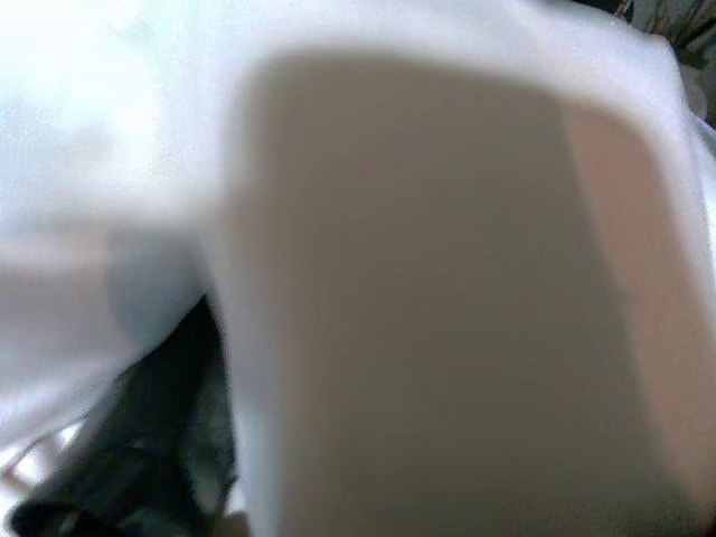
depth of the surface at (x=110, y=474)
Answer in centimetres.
Approximately 7 centimetres.
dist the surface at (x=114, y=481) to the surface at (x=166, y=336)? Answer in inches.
~1 inch
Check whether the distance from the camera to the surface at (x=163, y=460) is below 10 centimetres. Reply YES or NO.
YES
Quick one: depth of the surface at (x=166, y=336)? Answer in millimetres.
Close to 63 millimetres.
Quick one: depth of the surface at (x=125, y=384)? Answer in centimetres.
Estimated at 7 centimetres.
